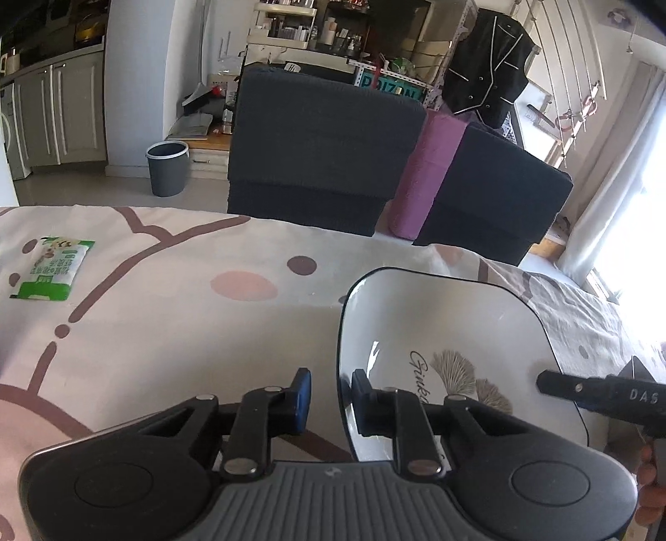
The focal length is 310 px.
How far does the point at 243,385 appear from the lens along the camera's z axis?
180 mm

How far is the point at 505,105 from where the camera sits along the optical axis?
131.1 cm

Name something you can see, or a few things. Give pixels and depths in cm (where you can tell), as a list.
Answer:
- white square plate (453, 333): 21.8 cm
- green-and-white packet (52, 268)

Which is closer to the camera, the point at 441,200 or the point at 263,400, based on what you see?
the point at 263,400

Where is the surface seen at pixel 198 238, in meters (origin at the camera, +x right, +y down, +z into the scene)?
(-0.118, -0.059, 0.253)

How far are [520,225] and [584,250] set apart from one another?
1.996 m

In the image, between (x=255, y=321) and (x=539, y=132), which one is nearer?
(x=255, y=321)

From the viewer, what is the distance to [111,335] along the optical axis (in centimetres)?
17.3

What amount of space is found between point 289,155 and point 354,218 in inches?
9.29

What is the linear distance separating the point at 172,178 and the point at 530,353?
1792mm

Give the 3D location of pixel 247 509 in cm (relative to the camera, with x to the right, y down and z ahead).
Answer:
(-1.6, 3.8, 4.7)

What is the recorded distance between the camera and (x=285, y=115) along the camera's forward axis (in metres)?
0.526

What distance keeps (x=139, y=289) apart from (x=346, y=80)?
5.585 feet

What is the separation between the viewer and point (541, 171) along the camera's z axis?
672mm

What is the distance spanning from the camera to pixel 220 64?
158.4 cm

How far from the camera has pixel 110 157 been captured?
153.2 centimetres

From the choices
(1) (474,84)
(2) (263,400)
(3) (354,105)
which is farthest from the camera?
(1) (474,84)

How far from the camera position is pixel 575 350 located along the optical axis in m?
0.293
